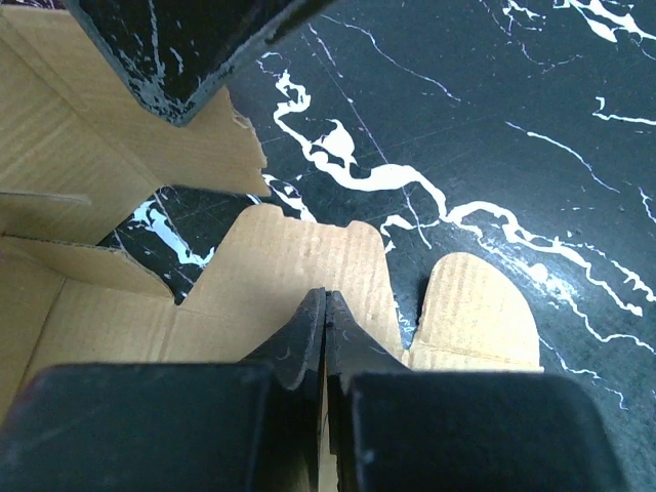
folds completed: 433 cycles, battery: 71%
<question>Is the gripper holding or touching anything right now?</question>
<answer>It doesn't appear to be gripping anything, though the fingers are over the cardboard and contact is hard to judge.</answer>
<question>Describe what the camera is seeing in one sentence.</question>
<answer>Dark gripper fingers above cut and folded brown cardboard, on a black surface with white marble-like veins.</answer>
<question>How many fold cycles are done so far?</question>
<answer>433 cycles</answer>
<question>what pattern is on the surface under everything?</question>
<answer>White marble-like veining</answer>
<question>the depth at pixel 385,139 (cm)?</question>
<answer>17.5</answer>
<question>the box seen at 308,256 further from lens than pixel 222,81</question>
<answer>yep</answer>
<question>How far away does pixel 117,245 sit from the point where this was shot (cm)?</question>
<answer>16.4</answer>
